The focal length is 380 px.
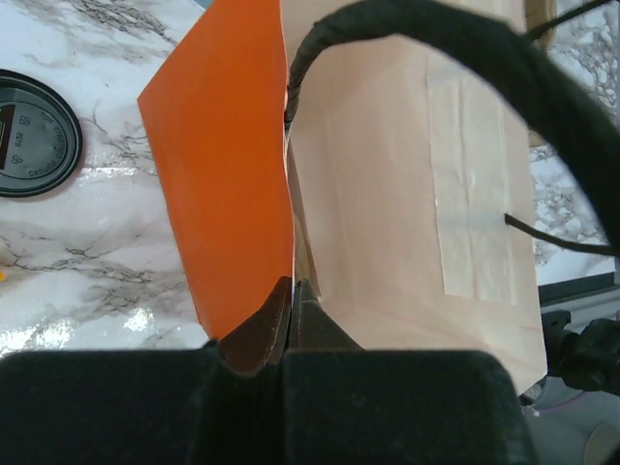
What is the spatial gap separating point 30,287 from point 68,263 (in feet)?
0.104

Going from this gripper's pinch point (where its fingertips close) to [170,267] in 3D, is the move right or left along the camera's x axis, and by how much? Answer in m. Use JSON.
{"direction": "left", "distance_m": 0.125}

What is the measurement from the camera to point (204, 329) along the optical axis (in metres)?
0.353

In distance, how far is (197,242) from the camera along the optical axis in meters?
0.289

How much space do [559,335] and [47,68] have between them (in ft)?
2.177

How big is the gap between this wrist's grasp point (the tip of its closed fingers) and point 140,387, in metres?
0.118

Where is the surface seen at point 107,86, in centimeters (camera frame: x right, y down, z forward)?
(-17.5, -12.8, 31.9)

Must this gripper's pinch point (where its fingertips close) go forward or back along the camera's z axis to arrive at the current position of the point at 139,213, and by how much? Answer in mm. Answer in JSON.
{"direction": "forward", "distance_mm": 186}

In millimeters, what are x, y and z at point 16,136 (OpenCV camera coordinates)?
(-228, -78, 289)

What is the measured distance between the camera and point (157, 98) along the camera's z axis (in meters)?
0.280

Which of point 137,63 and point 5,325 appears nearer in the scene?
point 5,325

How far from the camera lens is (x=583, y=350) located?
0.469 meters

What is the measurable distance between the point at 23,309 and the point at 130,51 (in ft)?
0.761

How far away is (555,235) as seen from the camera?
598 mm

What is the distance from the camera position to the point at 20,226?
29.7 cm

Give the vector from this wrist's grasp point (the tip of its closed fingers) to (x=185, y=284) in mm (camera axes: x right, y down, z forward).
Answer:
(-113, 25, 206)

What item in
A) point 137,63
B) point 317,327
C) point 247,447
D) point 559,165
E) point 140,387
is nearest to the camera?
point 140,387

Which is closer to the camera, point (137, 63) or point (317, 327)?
point (317, 327)

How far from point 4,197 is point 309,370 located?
0.355 m

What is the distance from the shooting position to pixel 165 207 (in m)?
0.344

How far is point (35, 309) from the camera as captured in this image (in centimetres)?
30.4

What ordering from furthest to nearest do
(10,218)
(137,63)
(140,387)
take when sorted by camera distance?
(137,63) → (10,218) → (140,387)

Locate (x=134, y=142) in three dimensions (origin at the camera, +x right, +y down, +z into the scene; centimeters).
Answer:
(-15.6, -8.3, 33.0)

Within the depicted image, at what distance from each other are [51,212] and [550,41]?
1.875 feet

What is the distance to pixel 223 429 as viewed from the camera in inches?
1.74

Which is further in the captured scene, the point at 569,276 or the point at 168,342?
the point at 569,276

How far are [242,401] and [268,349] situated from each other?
0.030 metres
